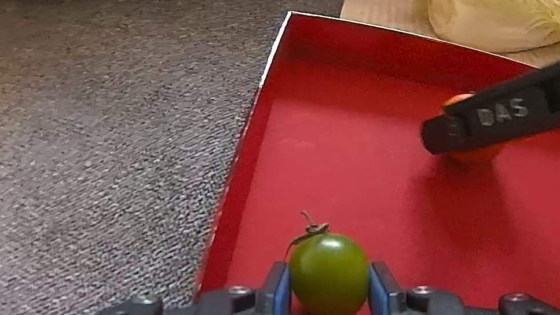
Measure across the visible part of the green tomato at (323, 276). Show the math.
Physical size ≈ 3.0 cm
Endpoints: (305, 310), (345, 236)
Apparent size = √((345 - 305)² + (310 - 236)²) = 84 px
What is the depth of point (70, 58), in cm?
27.9
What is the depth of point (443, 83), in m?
0.286
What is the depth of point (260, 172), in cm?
21.3
